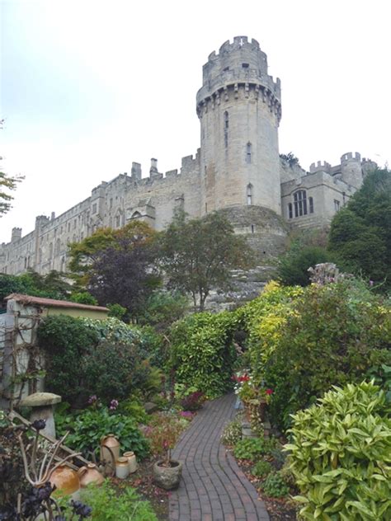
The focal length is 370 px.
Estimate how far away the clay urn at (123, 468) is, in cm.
532.4
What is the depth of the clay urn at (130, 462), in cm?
546.5
